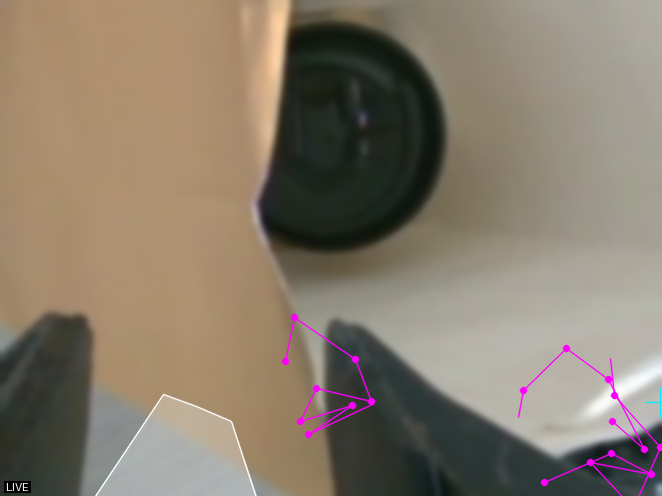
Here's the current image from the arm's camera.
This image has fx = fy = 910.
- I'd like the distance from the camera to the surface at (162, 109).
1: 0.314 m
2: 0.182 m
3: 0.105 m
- 2: 0.182 m
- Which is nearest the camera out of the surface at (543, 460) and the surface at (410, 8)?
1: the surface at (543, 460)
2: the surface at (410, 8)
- 1: the surface at (543, 460)
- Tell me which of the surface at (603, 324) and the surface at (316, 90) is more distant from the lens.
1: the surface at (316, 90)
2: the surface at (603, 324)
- 1: the surface at (316, 90)
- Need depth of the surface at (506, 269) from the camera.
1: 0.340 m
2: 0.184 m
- 1: 0.340 m
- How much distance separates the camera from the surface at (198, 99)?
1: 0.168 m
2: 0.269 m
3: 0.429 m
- 1: 0.168 m
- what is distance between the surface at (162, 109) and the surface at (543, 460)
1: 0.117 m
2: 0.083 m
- 1: 0.117 m
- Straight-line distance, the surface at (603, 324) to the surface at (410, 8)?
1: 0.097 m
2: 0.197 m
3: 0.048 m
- 2: 0.197 m
